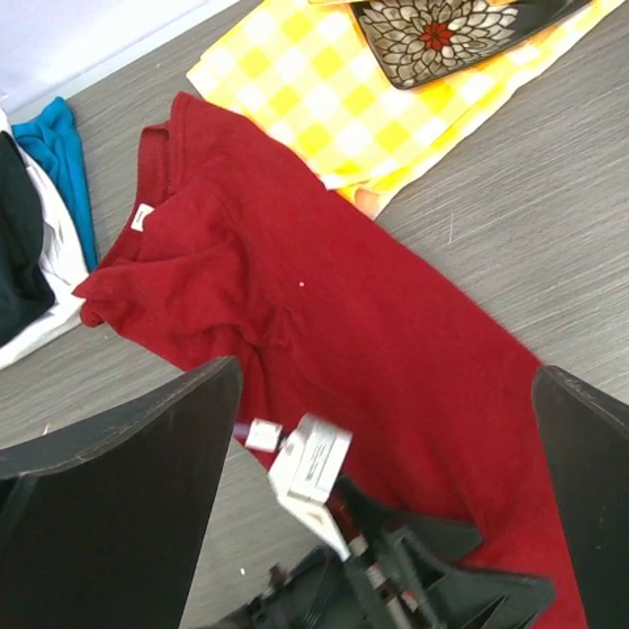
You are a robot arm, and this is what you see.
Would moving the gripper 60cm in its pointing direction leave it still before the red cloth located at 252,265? No.
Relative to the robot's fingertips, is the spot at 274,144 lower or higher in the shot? Higher.
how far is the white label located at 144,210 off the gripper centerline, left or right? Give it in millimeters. 230 left
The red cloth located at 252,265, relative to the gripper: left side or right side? left
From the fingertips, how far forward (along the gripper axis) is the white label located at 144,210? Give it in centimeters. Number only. 29.6
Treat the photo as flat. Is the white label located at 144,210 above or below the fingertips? Above.
